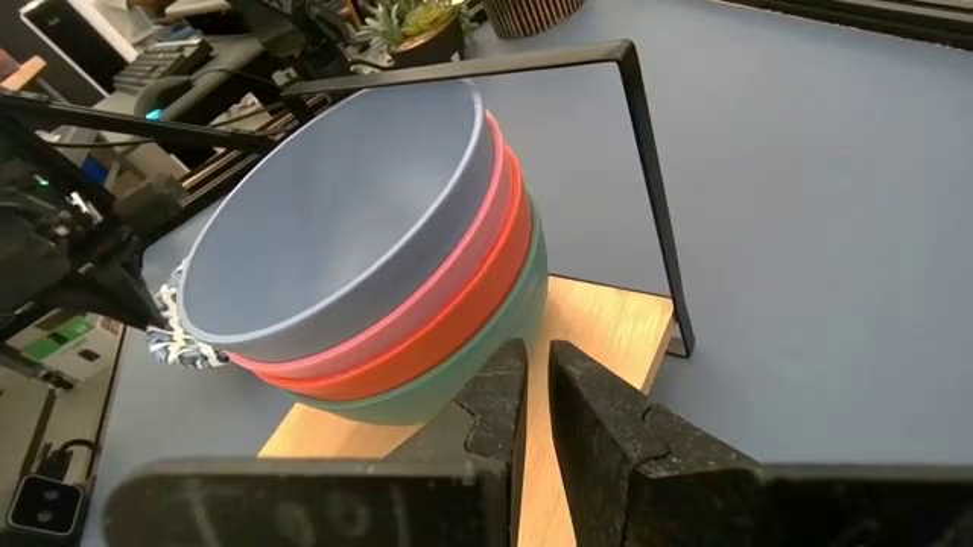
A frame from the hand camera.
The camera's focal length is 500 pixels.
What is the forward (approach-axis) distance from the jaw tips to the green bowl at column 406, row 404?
0.061 metres.
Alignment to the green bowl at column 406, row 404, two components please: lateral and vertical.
0.043 metres to the left, then 0.055 metres down.
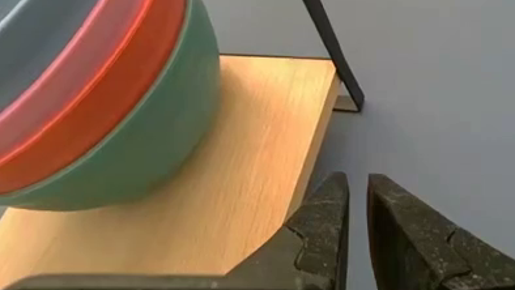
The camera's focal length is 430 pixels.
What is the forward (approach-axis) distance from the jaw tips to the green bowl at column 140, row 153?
0.060 metres.
